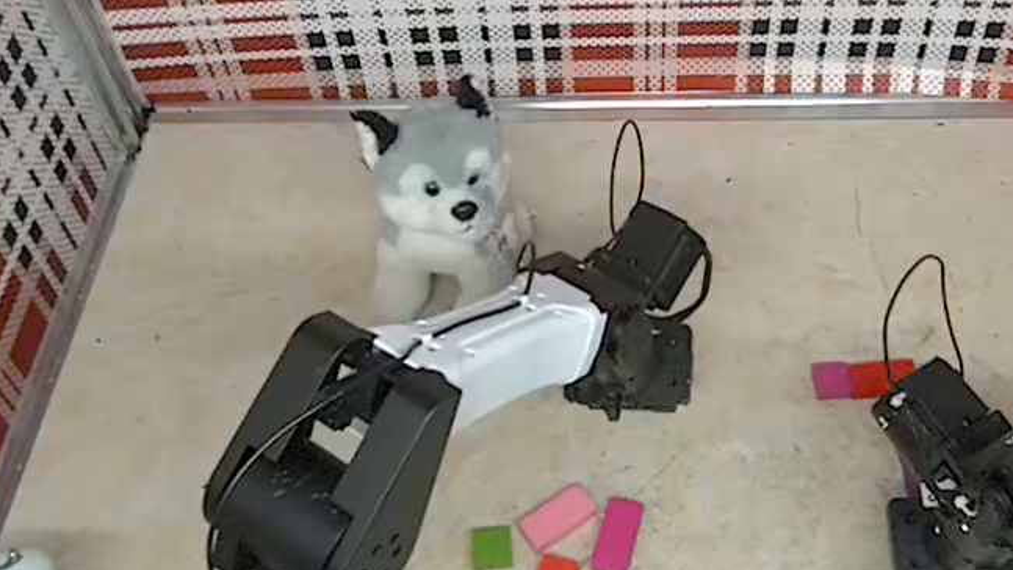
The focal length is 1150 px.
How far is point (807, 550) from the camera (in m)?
0.927
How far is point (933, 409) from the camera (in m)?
0.740
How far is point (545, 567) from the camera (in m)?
0.902
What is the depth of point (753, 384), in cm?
102.6
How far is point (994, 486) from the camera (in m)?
0.663
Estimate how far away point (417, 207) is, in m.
0.943
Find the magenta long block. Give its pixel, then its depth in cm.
(619, 534), 93.4 cm
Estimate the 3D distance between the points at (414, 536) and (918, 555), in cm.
39.6
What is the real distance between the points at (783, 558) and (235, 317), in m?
0.551
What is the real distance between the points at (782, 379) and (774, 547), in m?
0.160
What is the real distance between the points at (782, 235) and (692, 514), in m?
0.311
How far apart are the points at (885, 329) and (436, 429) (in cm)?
35.4
